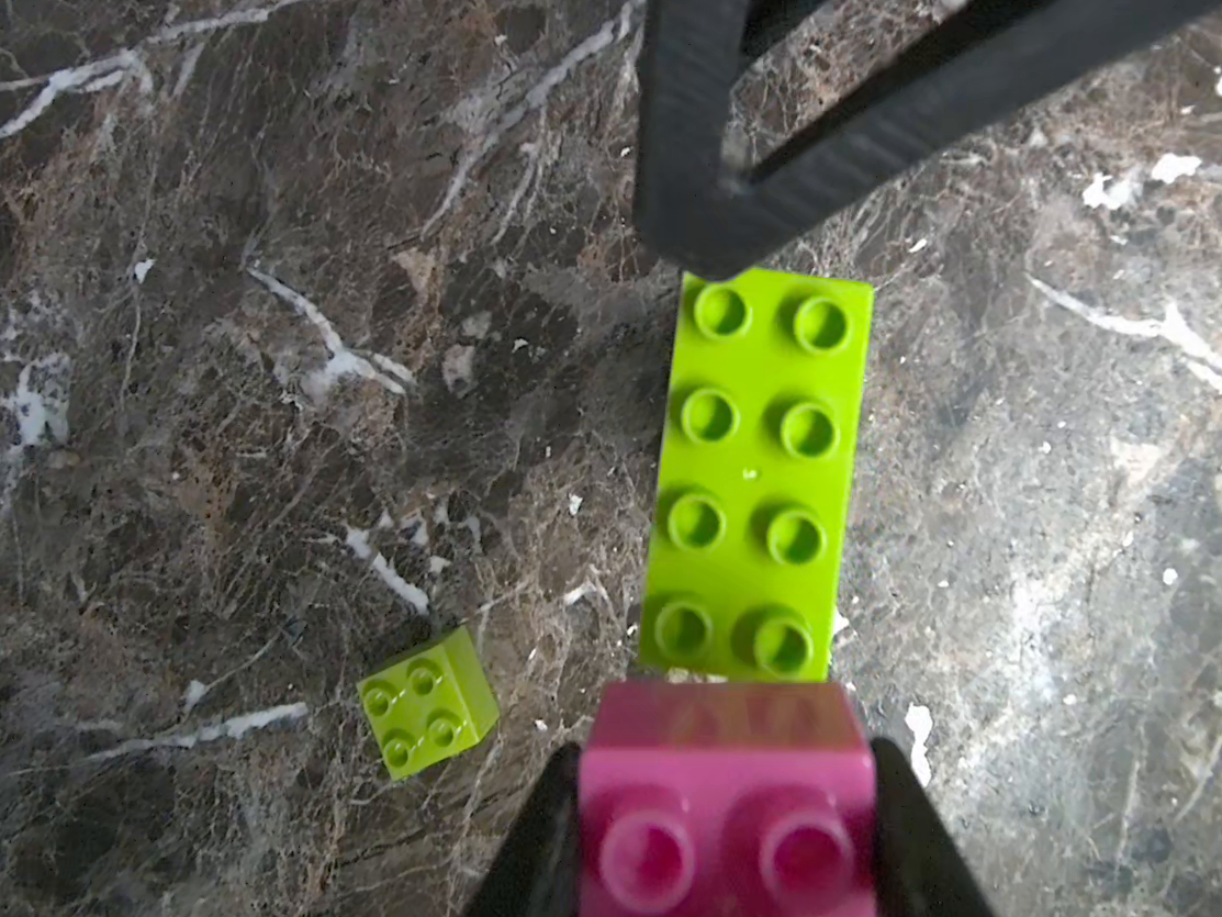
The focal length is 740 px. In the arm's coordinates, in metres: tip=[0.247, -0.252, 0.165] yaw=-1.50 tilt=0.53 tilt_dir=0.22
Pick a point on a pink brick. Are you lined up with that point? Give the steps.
Pink brick: pixel (724, 774)
Going straight down, the gripper lands at: (710, 773)
Offset right in the image: about 0.004 m
Offset up in the image: about 0.011 m
Image right, in the arm's axes = (cos(yaw), sin(yaw)) = (cos(-1.50), sin(-1.50)) = (0.071, -0.997)
Image up, in the arm's axes = (-sin(yaw), cos(yaw)) = (0.997, 0.071)
Move = offset right * image right + offset up * image up = 0.004 * (0.071, -0.997) + 0.011 * (0.997, 0.071) = (0.011, -0.003) m
Goal = tip + move = (0.247, -0.252) + (0.011, -0.003) = (0.258, -0.255) m
Length of the move = sqrt(0.011^2 + (-0.003)^2) = 0.011 m
Lined up (within 0.02 m)? 0.011 < 0.02, so yes
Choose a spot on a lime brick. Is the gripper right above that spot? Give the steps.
Lime brick: pixel (768, 367)
Going straight down, the gripper lands at: (710, 773)
Offset right in the image: about 0.008 m
Offset up in the image: about 0.050 m
Image right, in the arm's axes = (cos(yaw), sin(yaw)) = (cos(-1.50), sin(-1.50)) = (0.071, -0.997)
Image up, in the arm's axes = (-sin(yaw), cos(yaw)) = (0.997, 0.071)
Move = offset right * image right + offset up * image up = 0.008 * (0.071, -0.997) + 0.050 * (0.997, 0.071) = (0.050, -0.004) m
Goal = tip + move = (0.247, -0.252) + (0.050, -0.004) = (0.297, -0.256) m
Length of the move = sqrt(0.050^2 + (-0.004)^2) = 0.050 m
Lined up (within 0.02 m)? 0.050 >= 0.02, so no
